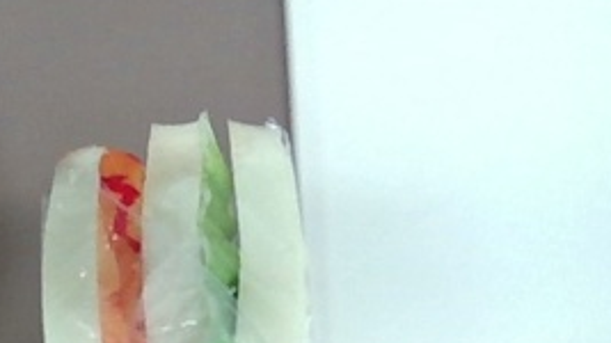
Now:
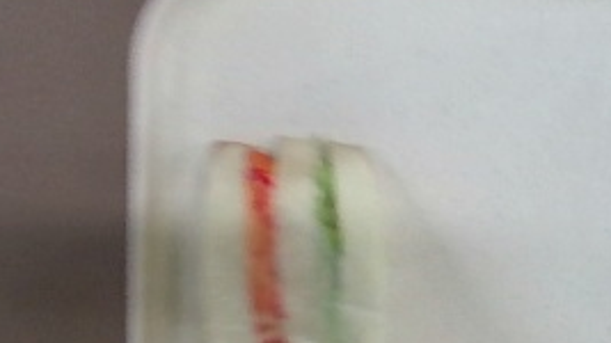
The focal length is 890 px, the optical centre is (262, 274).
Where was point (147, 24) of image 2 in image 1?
out of view
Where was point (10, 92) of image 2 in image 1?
[204, 19]
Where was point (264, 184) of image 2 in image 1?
moved
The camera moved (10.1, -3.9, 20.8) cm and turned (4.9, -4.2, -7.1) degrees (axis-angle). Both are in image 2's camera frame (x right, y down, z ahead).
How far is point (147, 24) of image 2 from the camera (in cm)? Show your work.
Same point in image 1: out of view, so can't triangulate
Depth by eye ≈ 27.1 cm
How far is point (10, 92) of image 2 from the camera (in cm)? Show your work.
Same point in image 1: (204, 19)
Lens distortion: small
Corrected for the turn = (204, 19) rotated by (-4.9, 4.2, 7.1) degrees = (296, 99)
Disparity in x = 296 − 10 = 286 px
Pixels from centre = 296 − 262 = 34 px
Depth = (focal length × move right − pixels from centre × move ahead) ÷ disparity = (890 × 10.1 − 34 × 20.8) ÷ 286 = (8989 − 707.2) ÷ 286 = 8281.8 ÷ 286 = 29.0 cm
